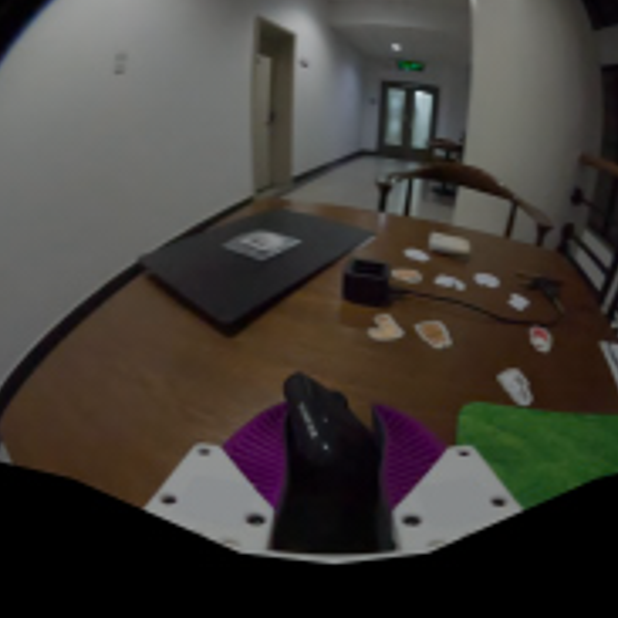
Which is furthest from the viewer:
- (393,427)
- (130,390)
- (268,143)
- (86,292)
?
(268,143)

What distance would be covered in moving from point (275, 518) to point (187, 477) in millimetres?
34

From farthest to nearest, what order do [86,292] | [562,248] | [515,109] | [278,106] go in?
[278,106] → [86,292] → [562,248] → [515,109]

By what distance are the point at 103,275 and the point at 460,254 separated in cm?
184.0

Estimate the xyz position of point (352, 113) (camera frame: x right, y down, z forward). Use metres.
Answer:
(0.780, -3.814, 4.807)

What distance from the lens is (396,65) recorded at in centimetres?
441.4

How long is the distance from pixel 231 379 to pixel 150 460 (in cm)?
9.9

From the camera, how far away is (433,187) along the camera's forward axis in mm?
3799

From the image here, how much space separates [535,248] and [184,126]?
216.0cm

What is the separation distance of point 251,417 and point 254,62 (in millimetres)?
2967

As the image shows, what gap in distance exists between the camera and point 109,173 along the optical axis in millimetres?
1265

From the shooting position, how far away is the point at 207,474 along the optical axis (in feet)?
0.275

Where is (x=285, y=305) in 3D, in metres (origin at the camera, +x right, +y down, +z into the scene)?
(-0.026, -0.004, 0.319)

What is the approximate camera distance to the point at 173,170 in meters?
1.763

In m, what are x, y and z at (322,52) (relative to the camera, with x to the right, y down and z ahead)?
(0.086, -3.563, 2.930)

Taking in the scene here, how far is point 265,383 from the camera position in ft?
0.767

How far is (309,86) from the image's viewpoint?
3034mm

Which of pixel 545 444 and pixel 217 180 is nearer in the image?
pixel 545 444

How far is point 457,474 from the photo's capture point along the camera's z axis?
0.078 metres

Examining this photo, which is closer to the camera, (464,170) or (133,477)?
(133,477)

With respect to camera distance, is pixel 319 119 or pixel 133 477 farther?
pixel 319 119

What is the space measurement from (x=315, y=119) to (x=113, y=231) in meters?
3.313

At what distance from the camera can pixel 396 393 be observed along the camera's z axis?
8.75 inches
